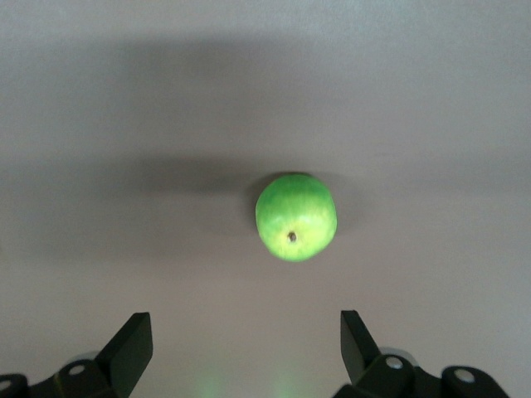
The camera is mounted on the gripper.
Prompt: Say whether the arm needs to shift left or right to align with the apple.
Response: Right.

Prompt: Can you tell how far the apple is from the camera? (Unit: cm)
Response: 28.9 cm.

